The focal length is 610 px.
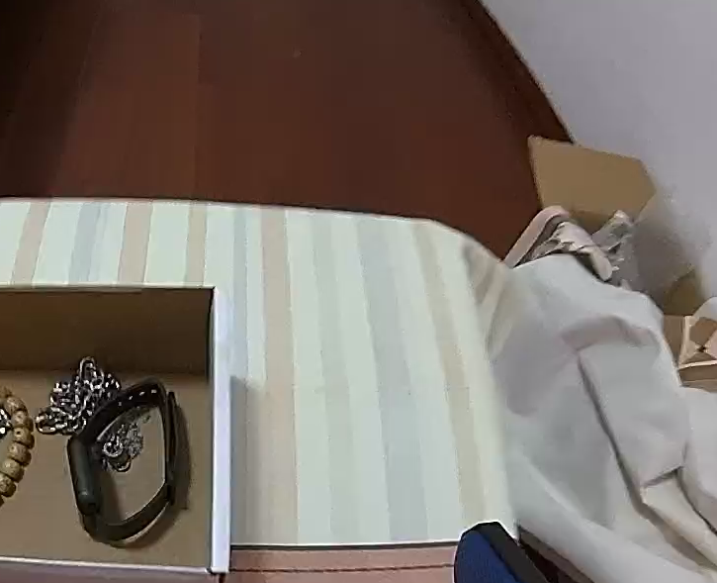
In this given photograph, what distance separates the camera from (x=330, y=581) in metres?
0.257

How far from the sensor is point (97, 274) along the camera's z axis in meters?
0.329

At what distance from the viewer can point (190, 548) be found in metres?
0.249

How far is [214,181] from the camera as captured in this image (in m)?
1.025

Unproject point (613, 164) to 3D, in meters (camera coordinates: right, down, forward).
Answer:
(0.416, -0.203, 0.904)

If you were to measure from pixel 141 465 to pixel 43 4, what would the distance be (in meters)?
1.546

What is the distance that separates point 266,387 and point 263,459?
4.0 centimetres

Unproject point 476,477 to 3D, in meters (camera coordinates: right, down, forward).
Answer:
(0.064, 0.094, 0.305)

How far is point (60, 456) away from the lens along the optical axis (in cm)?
25.9

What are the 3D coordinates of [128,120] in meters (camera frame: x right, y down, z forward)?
(-0.427, -0.339, 1.087)

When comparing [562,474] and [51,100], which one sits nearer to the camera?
[562,474]

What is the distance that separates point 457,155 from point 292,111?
340mm

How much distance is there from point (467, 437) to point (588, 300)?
448mm

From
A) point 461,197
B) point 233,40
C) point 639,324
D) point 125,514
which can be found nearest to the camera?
point 125,514

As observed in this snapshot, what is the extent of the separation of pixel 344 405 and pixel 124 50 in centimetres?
121.5

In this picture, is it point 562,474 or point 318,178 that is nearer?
point 562,474

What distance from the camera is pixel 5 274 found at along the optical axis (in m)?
0.316

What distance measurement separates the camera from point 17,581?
0.198 m

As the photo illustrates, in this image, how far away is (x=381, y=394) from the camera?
322mm

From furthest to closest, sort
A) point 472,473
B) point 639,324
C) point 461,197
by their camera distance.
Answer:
point 461,197 > point 639,324 > point 472,473

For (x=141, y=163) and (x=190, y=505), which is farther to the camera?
(x=141, y=163)

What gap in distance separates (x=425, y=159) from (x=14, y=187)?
767mm

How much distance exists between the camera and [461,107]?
1329mm
